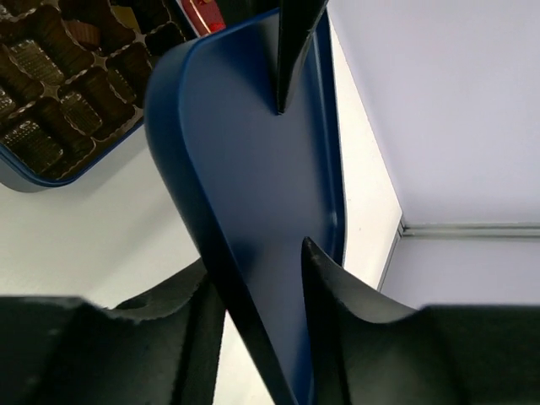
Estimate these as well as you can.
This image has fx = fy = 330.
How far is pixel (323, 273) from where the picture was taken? 9.7 centimetres.
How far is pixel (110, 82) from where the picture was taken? 26.8 centimetres.
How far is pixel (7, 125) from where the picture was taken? 21.9 centimetres.
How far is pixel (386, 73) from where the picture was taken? 64.8 centimetres.
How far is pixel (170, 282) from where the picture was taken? 9.0 centimetres.
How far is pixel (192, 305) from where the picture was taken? 7.5 centimetres.
